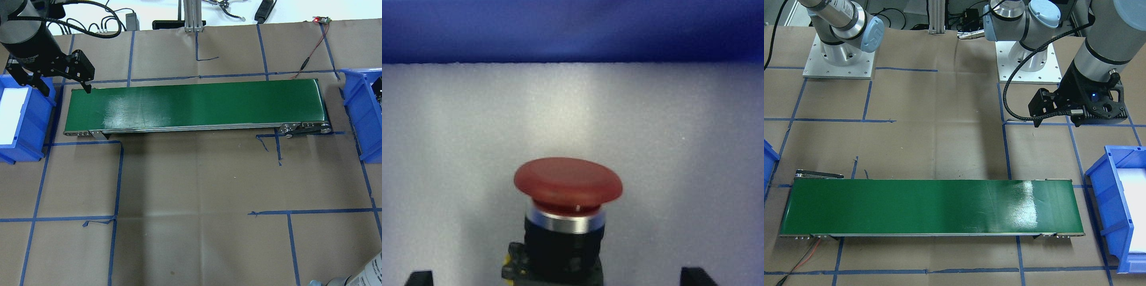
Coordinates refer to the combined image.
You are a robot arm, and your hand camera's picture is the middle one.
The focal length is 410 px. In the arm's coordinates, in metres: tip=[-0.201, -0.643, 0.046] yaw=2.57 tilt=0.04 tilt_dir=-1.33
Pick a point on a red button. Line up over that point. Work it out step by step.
Red button: at (567, 184)
Spot straight below the gripper: (554, 279)
Error right in the image ~ 0.005 m
Error up in the image ~ 0.041 m
Image right, in the arm's axes = (cos(yaw), sin(yaw)) = (cos(2.57), sin(2.57)) = (-0.841, 0.541)
Image up, in the arm's axes = (-sin(yaw), cos(yaw)) = (-0.541, -0.841)
Move = error right * image right + error up * image up = 0.005 * (-0.841, 0.541) + 0.041 * (-0.541, -0.841) = (-0.026, -0.032) m
New position = tip + move = (-0.201, -0.643) + (-0.026, -0.032) = (-0.227, -0.675) m
Length of the move = sqrt((-0.026)**2 + (-0.032)**2) = 0.041 m
Lined up before the move (within 0.02 m)? 0.041 >= 0.02, so no
